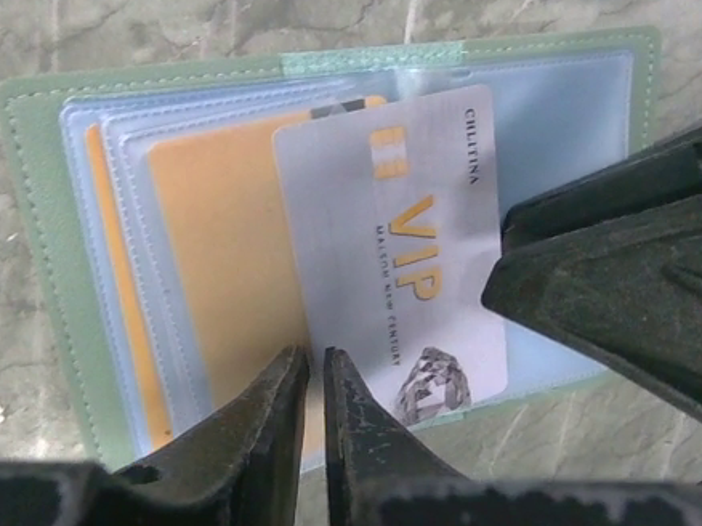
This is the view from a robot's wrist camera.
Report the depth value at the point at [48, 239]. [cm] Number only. 13.6
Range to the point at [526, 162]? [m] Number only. 0.162
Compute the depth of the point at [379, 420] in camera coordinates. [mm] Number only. 98
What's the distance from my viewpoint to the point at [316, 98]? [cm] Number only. 14.3
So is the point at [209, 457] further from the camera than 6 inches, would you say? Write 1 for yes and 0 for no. 0
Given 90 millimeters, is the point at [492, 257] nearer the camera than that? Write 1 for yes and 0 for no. 0
